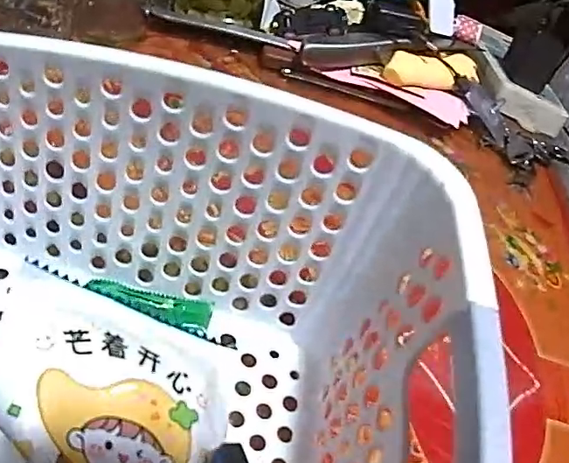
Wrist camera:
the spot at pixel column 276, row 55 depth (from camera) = 0.44 m.
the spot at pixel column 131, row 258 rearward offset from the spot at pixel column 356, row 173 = 0.04 m.
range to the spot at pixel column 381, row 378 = 0.18 m.
